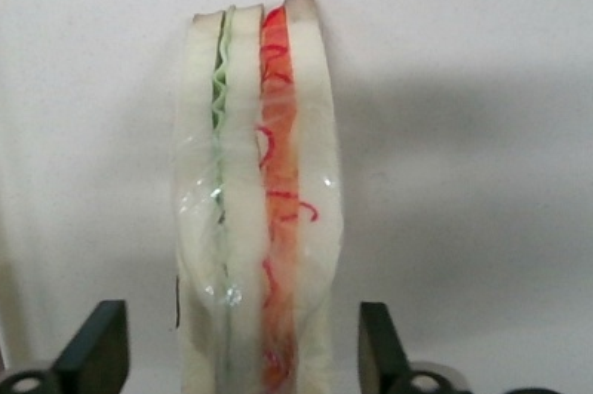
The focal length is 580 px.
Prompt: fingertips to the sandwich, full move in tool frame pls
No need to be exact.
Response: 0.00 metres right, then 0.03 metres up, then 0.00 metres forward

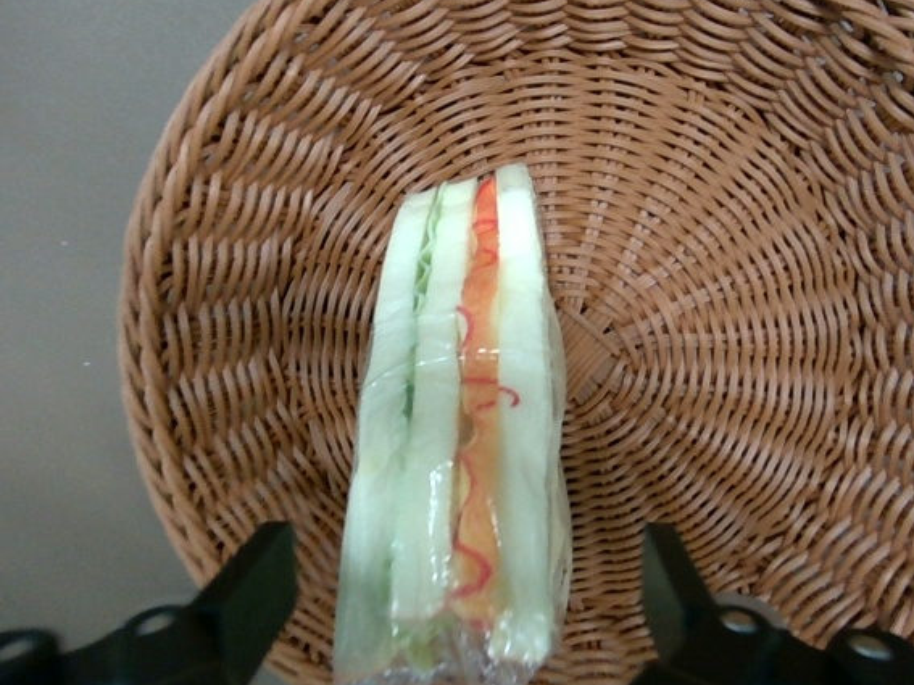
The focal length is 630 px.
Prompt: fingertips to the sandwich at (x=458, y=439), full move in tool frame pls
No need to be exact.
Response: 0.00 metres left, then 0.03 metres up, then 0.01 metres back

